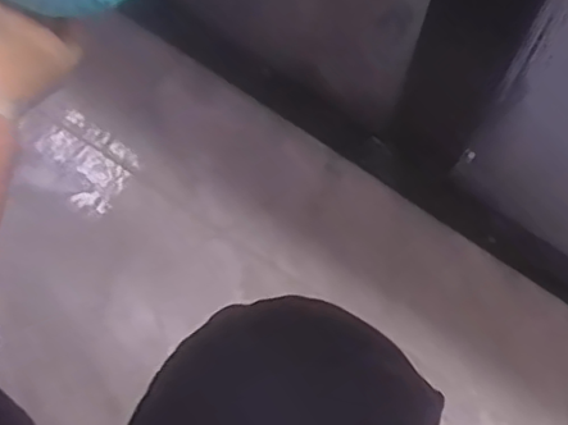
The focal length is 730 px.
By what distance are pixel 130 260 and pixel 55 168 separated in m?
0.112

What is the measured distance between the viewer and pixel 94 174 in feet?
2.093

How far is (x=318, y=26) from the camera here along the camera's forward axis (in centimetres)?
58.2

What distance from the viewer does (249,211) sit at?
2.323ft

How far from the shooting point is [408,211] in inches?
27.80

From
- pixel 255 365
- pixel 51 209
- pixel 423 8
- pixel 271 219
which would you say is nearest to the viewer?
pixel 255 365

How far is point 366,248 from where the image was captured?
69.5 centimetres

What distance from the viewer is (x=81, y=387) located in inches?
26.70

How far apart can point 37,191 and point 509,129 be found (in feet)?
1.250

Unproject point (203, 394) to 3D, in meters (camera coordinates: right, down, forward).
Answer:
(-0.044, 0.101, 0.412)

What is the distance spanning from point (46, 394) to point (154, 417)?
0.946 feet

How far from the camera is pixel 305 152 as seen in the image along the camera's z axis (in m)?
0.712

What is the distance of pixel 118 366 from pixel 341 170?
0.902 ft

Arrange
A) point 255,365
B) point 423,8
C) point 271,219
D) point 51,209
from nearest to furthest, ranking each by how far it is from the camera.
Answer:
point 255,365
point 423,8
point 51,209
point 271,219

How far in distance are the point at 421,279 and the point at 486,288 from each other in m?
0.064

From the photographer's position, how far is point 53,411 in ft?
2.205

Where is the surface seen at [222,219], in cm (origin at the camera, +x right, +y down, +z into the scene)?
(-5.7, 0.7, 70.2)

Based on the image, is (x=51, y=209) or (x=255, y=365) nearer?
(x=255, y=365)

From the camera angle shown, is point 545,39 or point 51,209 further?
point 51,209

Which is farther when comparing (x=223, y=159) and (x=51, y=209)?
(x=223, y=159)

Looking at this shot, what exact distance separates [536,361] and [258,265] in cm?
27.8

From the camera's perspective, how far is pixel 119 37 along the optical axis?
0.640m

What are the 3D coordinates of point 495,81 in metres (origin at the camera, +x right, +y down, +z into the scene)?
(0.150, -0.094, 0.502)
